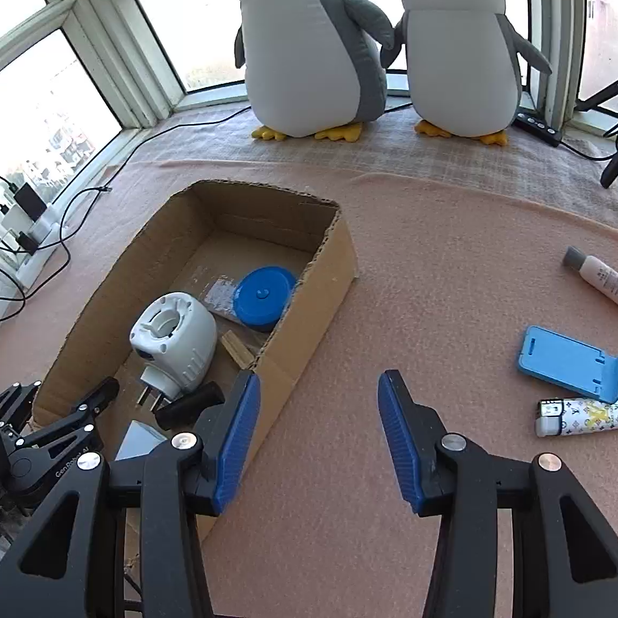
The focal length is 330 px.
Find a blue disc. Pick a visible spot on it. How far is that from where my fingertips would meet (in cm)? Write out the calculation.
Where the fingertips would meet: at (321, 384), depth ≈ 12.9 cm
Blue disc: at (261, 299), depth ≈ 23.3 cm
Forward = object depth - fingertip depth = 23.3 - 12.9 = 10.4 cm
Right of the fingertips ≈ -4.1 cm
Down from the fingertips ≈ -3.2 cm
Distance = sqrt(forward^2 + right^2 + down^2) = sqrt(10.4^2 + (-4.1)^2 + (-3.2)^2) = 11.6 cm
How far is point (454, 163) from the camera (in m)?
0.295
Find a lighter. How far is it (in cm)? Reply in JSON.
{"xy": [559, 417], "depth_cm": 14.8}
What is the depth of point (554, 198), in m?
0.243
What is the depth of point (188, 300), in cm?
21.8
